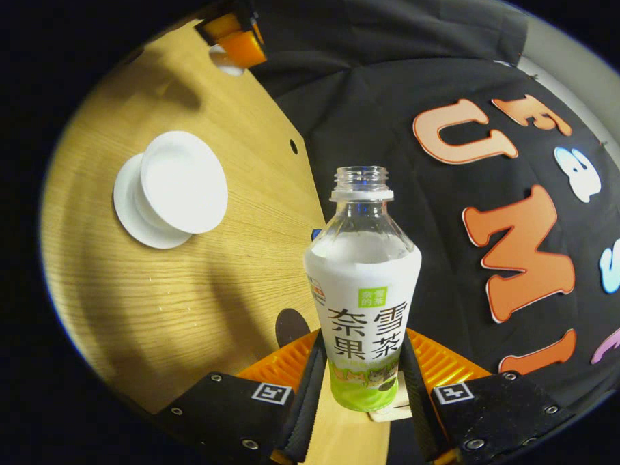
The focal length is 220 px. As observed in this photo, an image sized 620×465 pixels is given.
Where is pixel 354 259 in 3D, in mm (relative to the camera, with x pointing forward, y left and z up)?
(81, -16, -12)

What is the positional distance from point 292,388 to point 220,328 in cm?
12.3

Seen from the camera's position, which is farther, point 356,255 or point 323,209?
point 323,209

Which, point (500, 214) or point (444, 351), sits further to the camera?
point (500, 214)

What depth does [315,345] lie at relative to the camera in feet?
0.380

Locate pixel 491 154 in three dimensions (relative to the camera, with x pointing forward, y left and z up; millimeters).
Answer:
(427, -493, 264)

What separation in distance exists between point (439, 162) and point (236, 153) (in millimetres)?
500

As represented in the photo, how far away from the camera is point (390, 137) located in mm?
559

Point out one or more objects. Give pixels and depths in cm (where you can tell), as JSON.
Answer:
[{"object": "coaster", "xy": [291, 327], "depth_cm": 27.2}, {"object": "water bottle", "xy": [362, 293]}, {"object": "teacup", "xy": [181, 180]}]

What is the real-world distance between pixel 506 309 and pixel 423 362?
52.0 cm

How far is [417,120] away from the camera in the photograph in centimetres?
53.2

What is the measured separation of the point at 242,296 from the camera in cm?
22.3

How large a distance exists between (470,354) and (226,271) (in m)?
0.602

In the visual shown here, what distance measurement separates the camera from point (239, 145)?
34.6 cm

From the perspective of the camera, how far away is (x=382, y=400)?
0.350ft

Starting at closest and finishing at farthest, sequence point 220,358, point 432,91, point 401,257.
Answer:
point 401,257
point 220,358
point 432,91

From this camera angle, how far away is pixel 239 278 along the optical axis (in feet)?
0.766

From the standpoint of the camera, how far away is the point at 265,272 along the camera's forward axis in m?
0.289
